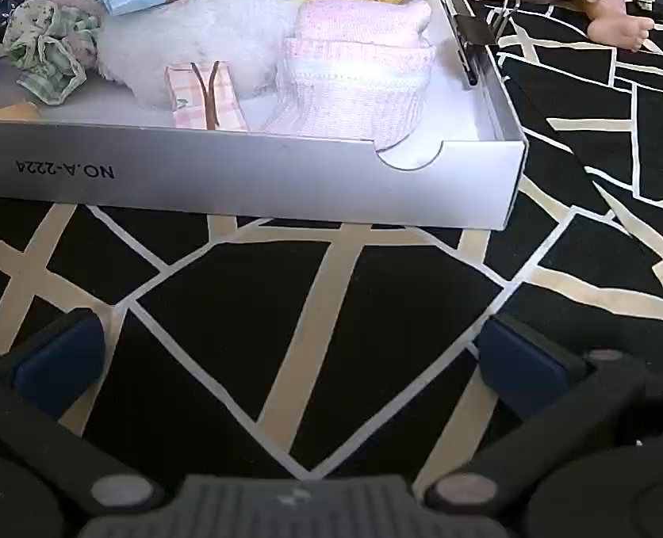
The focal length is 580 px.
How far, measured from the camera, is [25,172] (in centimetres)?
18.1

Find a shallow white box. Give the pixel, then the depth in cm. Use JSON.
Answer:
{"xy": [224, 189], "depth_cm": 17.9}

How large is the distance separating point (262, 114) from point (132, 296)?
0.313 feet

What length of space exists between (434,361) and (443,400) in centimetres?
1.2

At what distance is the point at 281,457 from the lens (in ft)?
0.436

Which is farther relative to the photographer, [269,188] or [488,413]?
[269,188]

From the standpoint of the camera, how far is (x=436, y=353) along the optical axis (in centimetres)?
15.7

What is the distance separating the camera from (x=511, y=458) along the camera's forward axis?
67mm

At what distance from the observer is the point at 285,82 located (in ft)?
0.674

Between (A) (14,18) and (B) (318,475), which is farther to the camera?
(A) (14,18)

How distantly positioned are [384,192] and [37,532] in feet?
0.478

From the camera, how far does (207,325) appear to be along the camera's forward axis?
15.9 cm

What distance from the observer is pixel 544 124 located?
243 millimetres

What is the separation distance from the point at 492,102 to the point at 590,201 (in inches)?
2.07

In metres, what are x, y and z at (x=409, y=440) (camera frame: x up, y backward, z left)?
(-0.041, -0.138, -0.019)

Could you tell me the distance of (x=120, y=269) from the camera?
0.563ft

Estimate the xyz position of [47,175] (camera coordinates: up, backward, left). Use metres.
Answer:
(0.029, -0.181, 0.095)

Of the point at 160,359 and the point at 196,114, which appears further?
the point at 196,114
